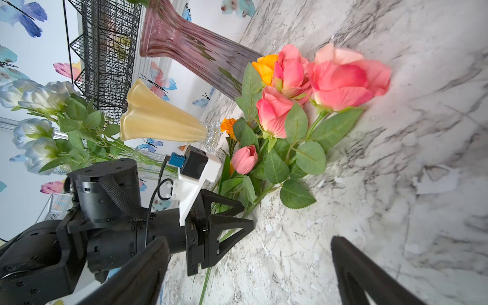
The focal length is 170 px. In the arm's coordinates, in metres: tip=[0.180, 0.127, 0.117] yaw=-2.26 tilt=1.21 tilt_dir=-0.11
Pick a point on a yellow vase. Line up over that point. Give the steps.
Yellow vase: at (153, 119)
Going straight down, the gripper lands at: (353, 245)
Gap right in the picture ≈ -0.302 m
Gap up in the picture ≈ 0.232 m
Picture right, in the arm's axes = (cos(yaw), sin(yaw)) = (cos(-2.26), sin(-2.26)) = (-0.636, -0.772)
Picture up, in the arm's axes = (-sin(yaw), cos(yaw)) = (0.772, -0.636)
Move = gap right × picture right + gap up × picture up = -0.302 × (-0.636, -0.772) + 0.232 × (0.772, -0.636) = (0.371, 0.086) m
New position = tip + move = (0.180, 0.127) + (0.371, 0.086) = (0.551, 0.213) m
Length of the move = √(0.371² + 0.086²) = 0.381 m
Lined up before the move (within 0.02 m)? 0.381 ≥ 0.02, so no
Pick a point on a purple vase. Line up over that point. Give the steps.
Purple vase: at (214, 57)
Going straight down, the gripper lands at: (353, 245)
Gap right in the picture ≈ -0.111 m
Gap up in the picture ≈ 0.267 m
Picture right, in the arm's axes = (cos(yaw), sin(yaw)) = (cos(-2.26), sin(-2.26)) = (-0.636, -0.772)
Picture up, in the arm's axes = (-sin(yaw), cos(yaw)) = (0.772, -0.636)
Move = gap right × picture right + gap up × picture up = -0.111 × (-0.636, -0.772) + 0.267 × (0.772, -0.636) = (0.277, -0.084) m
New position = tip + move = (0.180, 0.127) + (0.277, -0.084) = (0.457, 0.043) m
Length of the move = √(0.277² + (-0.084)²) = 0.289 m
Lined up before the move (within 0.02 m)? 0.289 ≥ 0.02, so no
